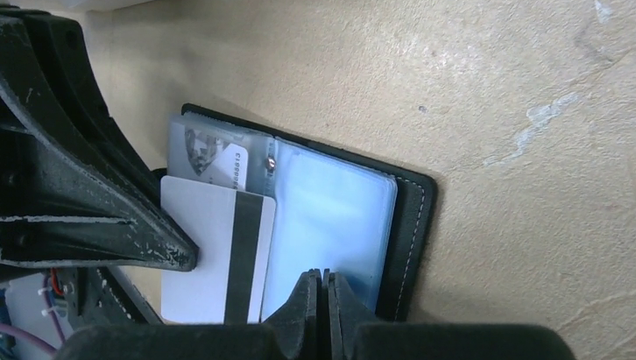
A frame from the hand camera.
Query: Estimate the camera's range to the spot at pixel (x=610, y=114). Answer in cm.
Result: Roughly 9.4cm.
Query: Which of these is closer to the viewer: the spot at pixel (x=415, y=99) or the credit card located at (x=209, y=251)?
Result: Closer: the spot at pixel (x=415, y=99)
Query: Between the spot at pixel (x=250, y=243) and the spot at pixel (x=333, y=307), what's closest to the camera?
Result: The spot at pixel (x=333, y=307) is closer.
Query: the depth at the spot at pixel (x=603, y=88)? Answer in cm.
Result: 9.5cm or so.
Query: Give an estimate of the distance between the spot at pixel (x=603, y=88) and the credit card located at (x=209, y=251). Answer in cm.
Result: About 16.5cm.
